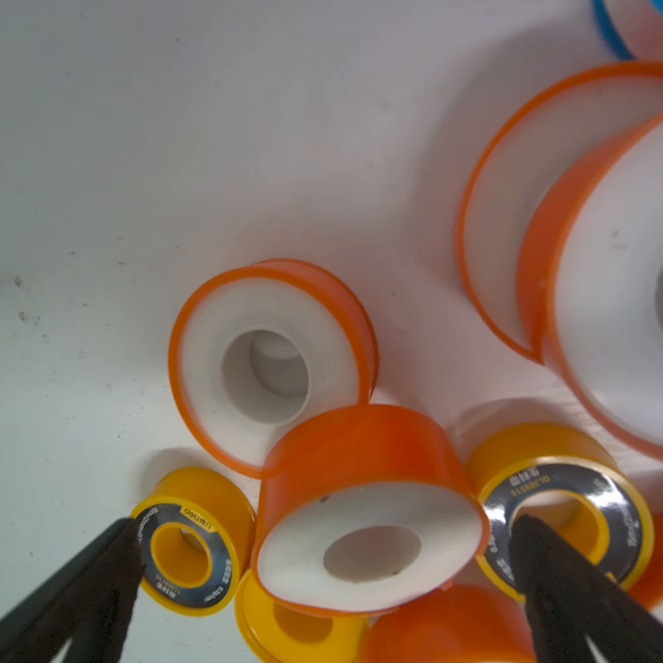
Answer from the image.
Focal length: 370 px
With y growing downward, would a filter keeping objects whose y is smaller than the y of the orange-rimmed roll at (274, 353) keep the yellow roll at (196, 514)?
No
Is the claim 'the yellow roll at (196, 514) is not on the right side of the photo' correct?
Yes
